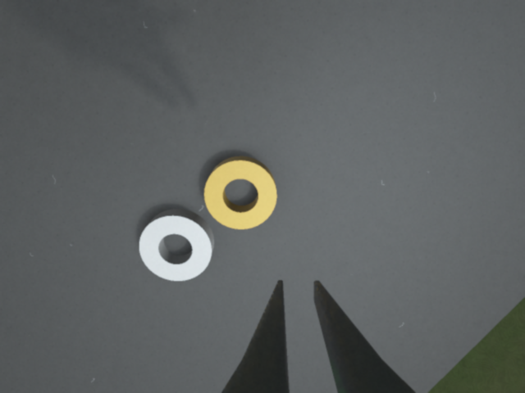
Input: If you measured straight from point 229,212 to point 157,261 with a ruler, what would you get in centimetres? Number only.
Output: 9
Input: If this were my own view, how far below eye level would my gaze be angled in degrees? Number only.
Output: 72
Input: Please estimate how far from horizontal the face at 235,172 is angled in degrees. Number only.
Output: 0
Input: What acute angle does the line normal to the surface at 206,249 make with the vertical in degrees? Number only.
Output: 1
